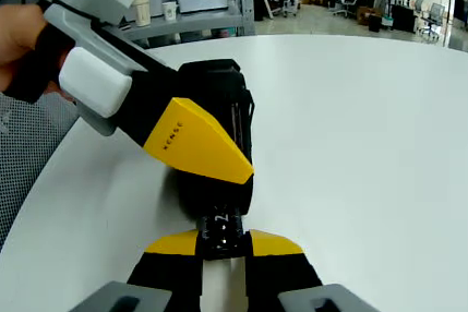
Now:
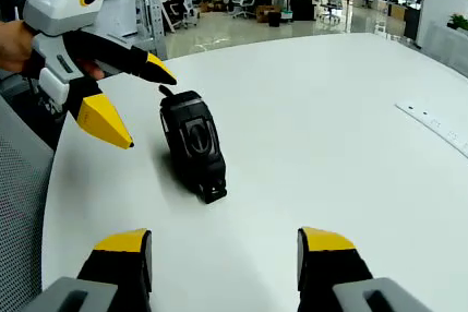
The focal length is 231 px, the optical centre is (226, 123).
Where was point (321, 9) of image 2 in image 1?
[421, 22]
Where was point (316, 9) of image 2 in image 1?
[417, 21]
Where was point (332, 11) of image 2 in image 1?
[431, 26]
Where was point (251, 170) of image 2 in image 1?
[296, 211]
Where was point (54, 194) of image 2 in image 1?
[55, 161]
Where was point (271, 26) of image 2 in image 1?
[370, 30]
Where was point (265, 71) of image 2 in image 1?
[357, 69]
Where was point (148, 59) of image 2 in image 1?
moved
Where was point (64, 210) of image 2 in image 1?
[55, 182]
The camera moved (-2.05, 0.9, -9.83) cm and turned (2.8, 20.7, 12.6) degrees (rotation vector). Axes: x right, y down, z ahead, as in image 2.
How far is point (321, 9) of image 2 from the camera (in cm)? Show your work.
Match in image 1: (421, 22)
Lens distortion: too large to triangulate
Depth by eye ≈ 470.6 cm
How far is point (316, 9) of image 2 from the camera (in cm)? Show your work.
Match in image 1: (417, 21)
Lens distortion: too large to triangulate
Depth by eye ≈ 470.8 cm
